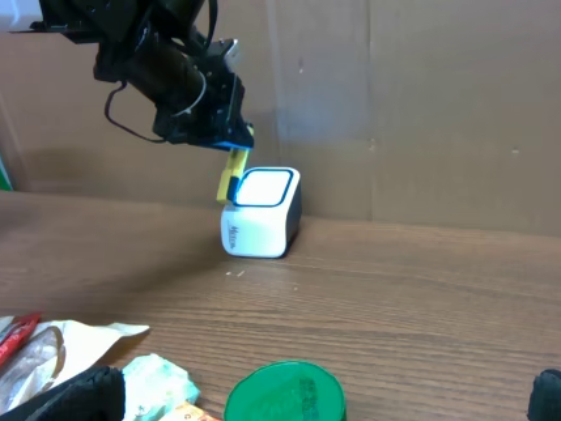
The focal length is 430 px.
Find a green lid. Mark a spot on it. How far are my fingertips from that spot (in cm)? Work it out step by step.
Where the fingertips would meet: pixel (328, 389), depth ≈ 9.5 cm
Green lid: pixel (285, 419), depth ≈ 22.0 cm
Ahead = object depth − fingertip depth = 22.0 − 9.5 = 12.5 cm
Right of the fingertips ≈ -2.3 cm
Down from the fingertips ≈ 6.2 cm
Straight-line distance = √(ahead² + right² + down²) = √(12.5² + (-2.3)² + 6.2²) = 14.1 cm
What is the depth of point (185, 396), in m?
0.312
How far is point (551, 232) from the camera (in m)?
0.576
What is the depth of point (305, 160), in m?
0.661
